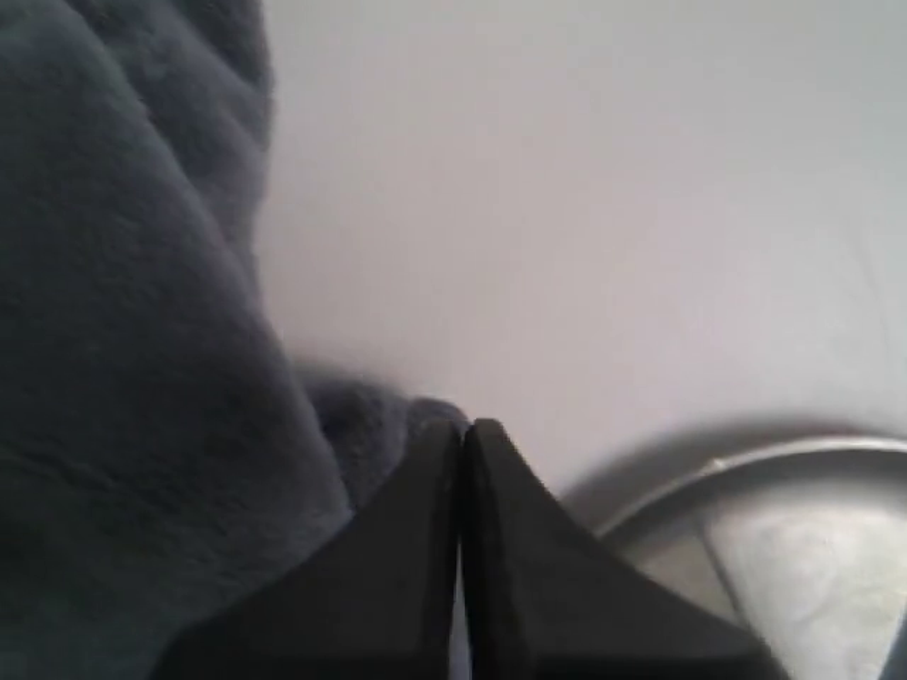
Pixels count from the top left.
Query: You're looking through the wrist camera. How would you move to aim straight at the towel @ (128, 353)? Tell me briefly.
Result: Move the gripper 67 millimeters left and 16 millimeters up.
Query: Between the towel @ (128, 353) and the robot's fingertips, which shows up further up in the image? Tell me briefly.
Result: In the image, the towel @ (128, 353) appears further up.
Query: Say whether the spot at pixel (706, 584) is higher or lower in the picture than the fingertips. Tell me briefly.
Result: In the picture, the spot at pixel (706, 584) appears lower than the fingertips.
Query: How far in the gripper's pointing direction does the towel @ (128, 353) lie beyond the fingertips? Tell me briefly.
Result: I'd say 31 millimeters.
